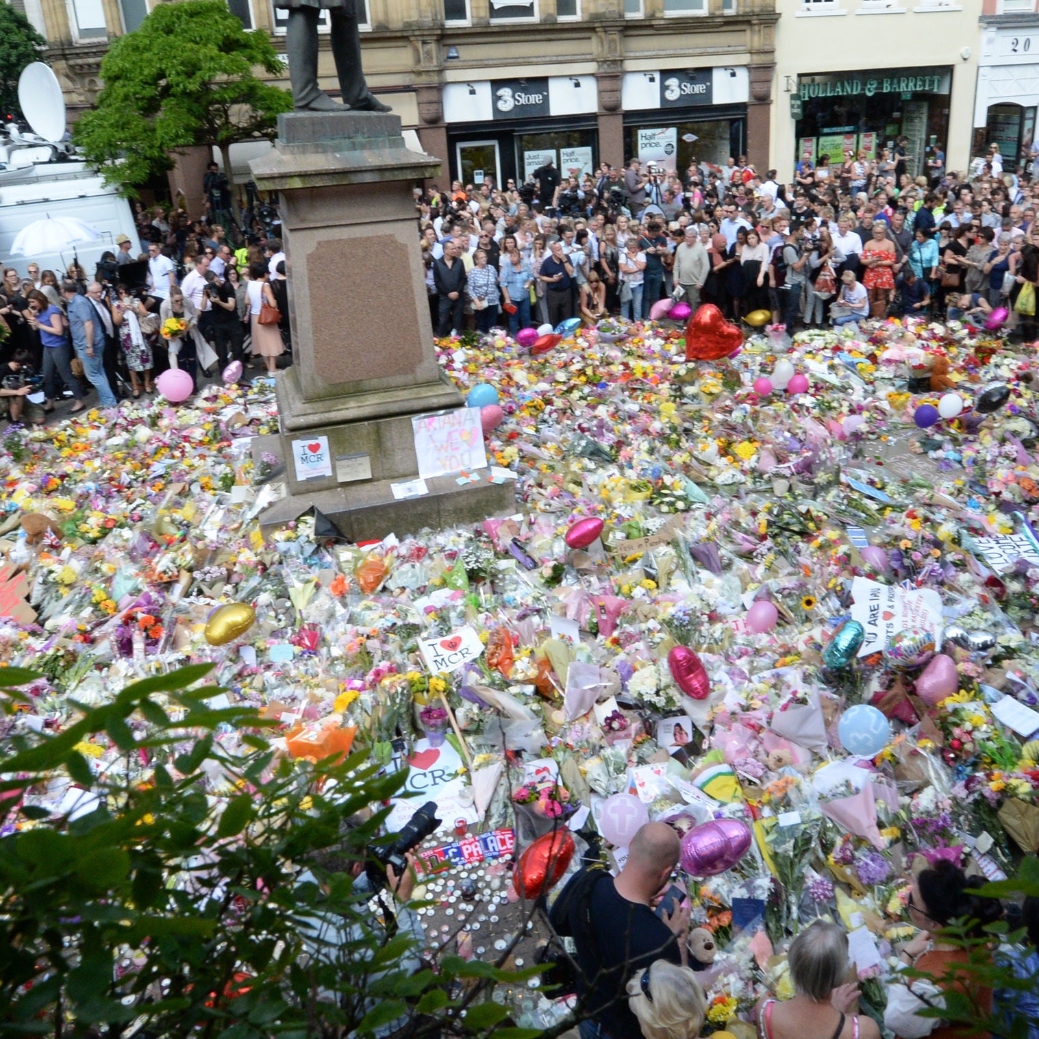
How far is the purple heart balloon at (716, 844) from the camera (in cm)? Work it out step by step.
Edge pixels: (680, 845), (752, 845)
True size ≈ 33.8 cm
Size in pixels = 752 − 680 = 72 px
Focal length ≈ 970 px
Distance = focal length × true size / size in pixels = 970 × 33.8 / 72 = 455.4 cm
